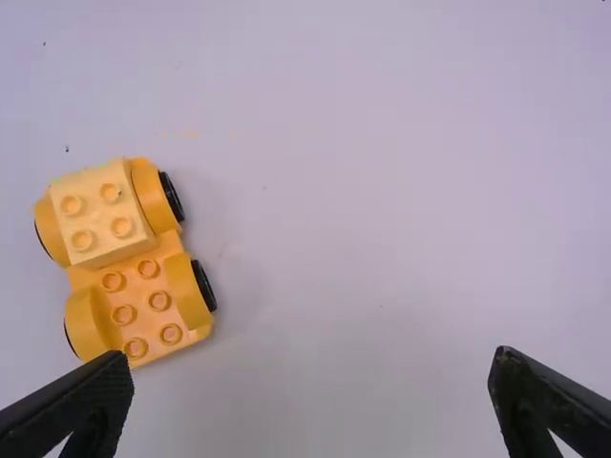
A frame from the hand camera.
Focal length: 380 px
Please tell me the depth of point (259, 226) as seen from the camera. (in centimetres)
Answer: 20.5 centimetres
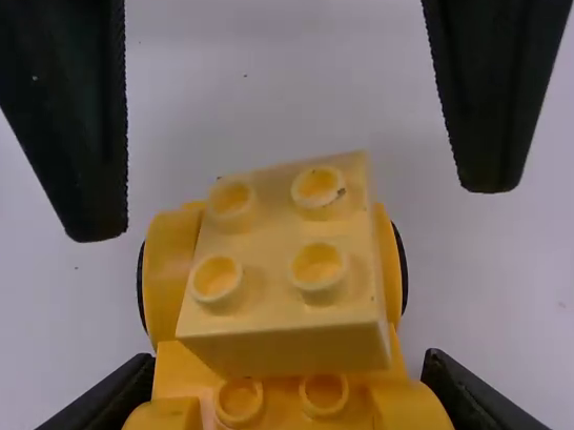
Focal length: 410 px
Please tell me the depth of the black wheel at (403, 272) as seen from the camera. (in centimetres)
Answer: 9.7 centimetres
